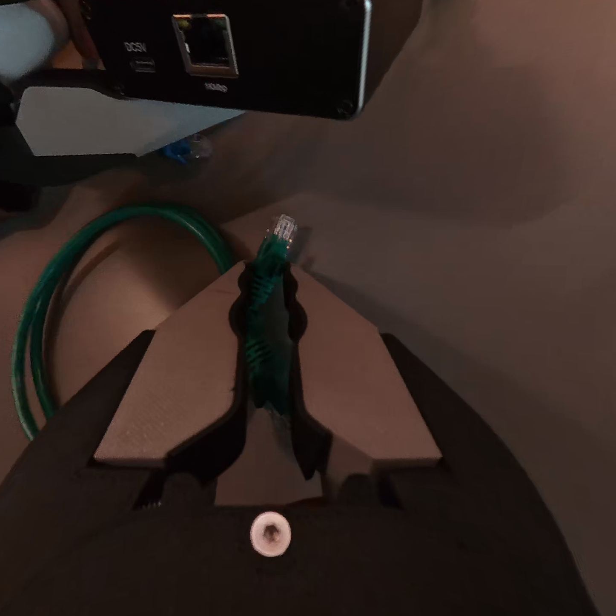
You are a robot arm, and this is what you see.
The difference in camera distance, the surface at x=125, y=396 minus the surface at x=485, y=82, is -7.7 centimetres.
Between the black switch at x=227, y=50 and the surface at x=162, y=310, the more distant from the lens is the surface at x=162, y=310.
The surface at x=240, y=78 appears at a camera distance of 8.9 centimetres.
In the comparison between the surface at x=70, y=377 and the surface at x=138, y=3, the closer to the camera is the surface at x=138, y=3.
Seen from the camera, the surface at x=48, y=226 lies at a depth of 20.2 centimetres.
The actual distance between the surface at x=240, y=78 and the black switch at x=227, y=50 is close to 0.7 centimetres.
